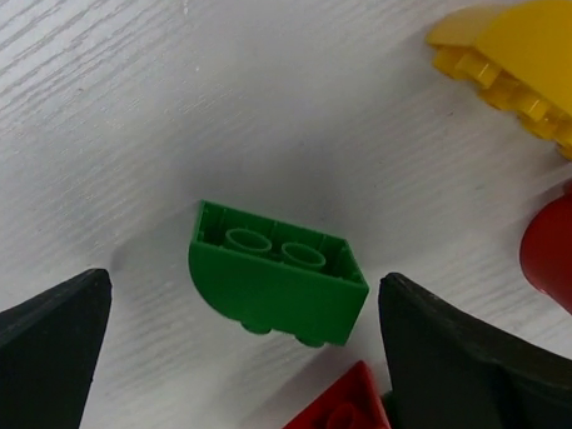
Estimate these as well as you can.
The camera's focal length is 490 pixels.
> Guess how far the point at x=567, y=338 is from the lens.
17.4 cm
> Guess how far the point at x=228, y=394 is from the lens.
17.1 cm
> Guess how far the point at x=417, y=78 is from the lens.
13.8 cm
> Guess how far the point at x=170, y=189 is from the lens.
14.3 cm
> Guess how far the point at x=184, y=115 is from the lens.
13.6 cm
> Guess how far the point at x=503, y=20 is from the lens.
10.6 cm
